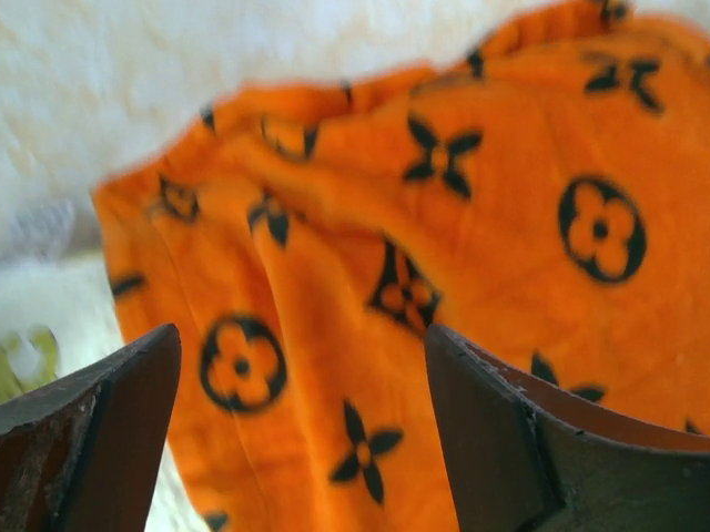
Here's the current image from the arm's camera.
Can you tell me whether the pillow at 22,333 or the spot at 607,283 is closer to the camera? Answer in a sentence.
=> It's the spot at 607,283.
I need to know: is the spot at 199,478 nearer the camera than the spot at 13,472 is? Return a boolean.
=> False
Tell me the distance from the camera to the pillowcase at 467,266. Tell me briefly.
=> 27.6 cm from the camera.
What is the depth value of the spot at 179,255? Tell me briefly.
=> Depth: 29.5 cm.
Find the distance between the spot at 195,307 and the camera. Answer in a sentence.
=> The spot at 195,307 sits about 27.6 cm away.
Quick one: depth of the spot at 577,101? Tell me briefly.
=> 30.1 cm.
